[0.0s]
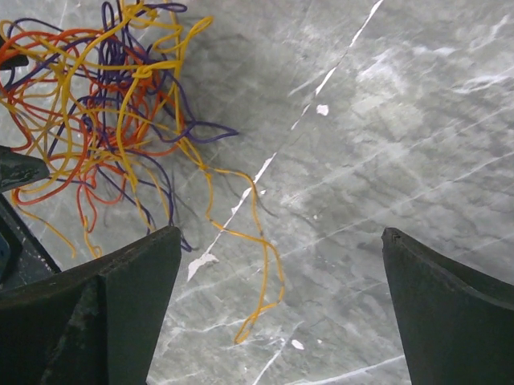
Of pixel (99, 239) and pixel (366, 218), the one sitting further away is pixel (99, 239).
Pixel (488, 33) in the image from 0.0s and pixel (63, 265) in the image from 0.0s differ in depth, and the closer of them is pixel (488, 33) in the image from 0.0s.
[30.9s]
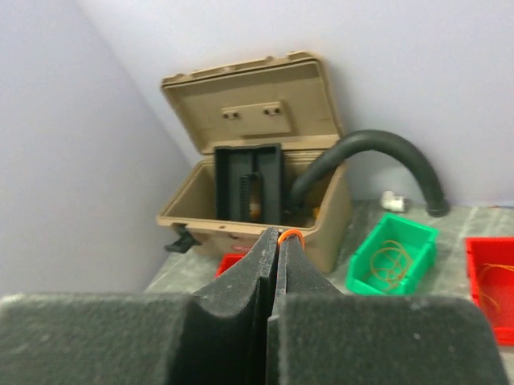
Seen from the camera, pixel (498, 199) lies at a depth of 0.718m.
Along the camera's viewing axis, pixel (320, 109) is 0.772m out.
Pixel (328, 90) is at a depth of 0.696m.
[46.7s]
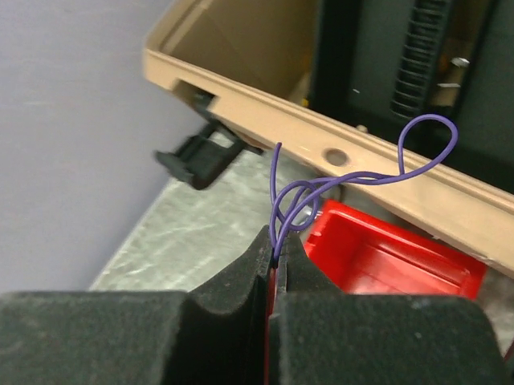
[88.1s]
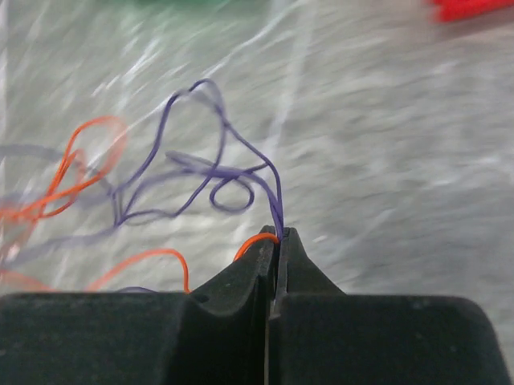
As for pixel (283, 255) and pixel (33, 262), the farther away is pixel (33, 262).
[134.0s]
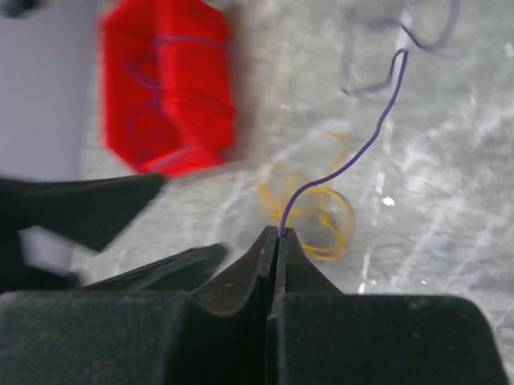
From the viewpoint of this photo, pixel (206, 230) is 0.381m away.
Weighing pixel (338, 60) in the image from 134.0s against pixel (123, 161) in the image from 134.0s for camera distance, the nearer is pixel (338, 60) in the image from 134.0s.
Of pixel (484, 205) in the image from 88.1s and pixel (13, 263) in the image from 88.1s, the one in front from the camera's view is pixel (484, 205) in the image from 88.1s.
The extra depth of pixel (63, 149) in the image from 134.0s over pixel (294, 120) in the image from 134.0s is 0.303m.
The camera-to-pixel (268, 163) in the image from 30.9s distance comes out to 0.878m.
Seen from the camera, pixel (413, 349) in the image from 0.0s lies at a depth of 0.105m.
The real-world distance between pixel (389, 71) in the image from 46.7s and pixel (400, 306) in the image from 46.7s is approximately 0.305m.
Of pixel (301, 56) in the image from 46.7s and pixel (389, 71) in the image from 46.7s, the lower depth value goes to pixel (389, 71) in the image from 46.7s.
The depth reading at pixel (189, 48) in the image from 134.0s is 0.322m.
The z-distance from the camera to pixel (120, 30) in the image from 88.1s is 0.250m.
